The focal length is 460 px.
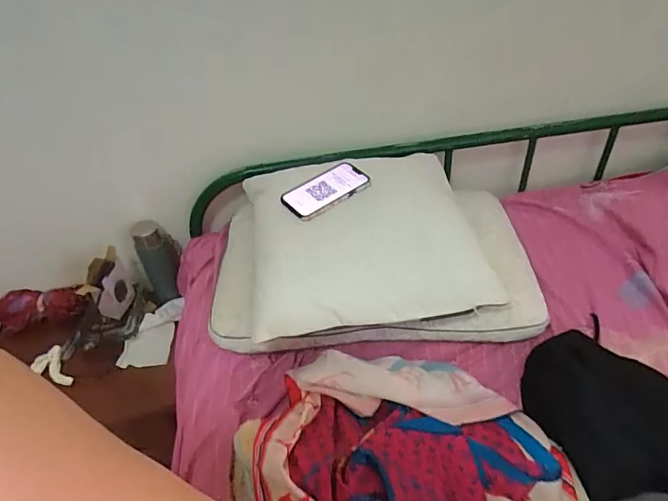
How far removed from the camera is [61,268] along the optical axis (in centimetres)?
107.9

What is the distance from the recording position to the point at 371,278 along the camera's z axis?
2.375 feet

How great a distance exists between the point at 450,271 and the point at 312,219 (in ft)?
0.841

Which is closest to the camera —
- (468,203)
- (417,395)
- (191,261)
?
(417,395)

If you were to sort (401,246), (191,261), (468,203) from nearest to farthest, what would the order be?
(401,246)
(468,203)
(191,261)

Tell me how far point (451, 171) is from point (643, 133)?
420 millimetres

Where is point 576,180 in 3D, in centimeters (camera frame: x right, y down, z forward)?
(59.1, -17.1, 113.2)

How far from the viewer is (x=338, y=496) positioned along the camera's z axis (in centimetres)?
53.1

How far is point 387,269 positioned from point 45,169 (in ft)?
2.496

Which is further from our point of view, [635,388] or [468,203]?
[468,203]

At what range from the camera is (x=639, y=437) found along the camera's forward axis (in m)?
0.662

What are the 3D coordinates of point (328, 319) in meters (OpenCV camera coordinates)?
(-0.008, 0.107, 0.715)

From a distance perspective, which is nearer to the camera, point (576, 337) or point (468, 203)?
point (576, 337)

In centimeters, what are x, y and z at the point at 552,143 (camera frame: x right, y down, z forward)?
(48.4, -23.8, 102.7)

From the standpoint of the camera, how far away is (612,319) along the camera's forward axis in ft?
2.988

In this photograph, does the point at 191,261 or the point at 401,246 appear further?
the point at 191,261

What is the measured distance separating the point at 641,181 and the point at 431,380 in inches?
29.47

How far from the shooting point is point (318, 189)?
0.836 meters

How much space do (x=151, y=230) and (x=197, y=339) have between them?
28.6 cm

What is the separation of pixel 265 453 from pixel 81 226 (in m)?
0.726

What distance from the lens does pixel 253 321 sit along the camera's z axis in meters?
0.757

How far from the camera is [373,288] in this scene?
2.358ft

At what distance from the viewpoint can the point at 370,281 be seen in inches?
28.41
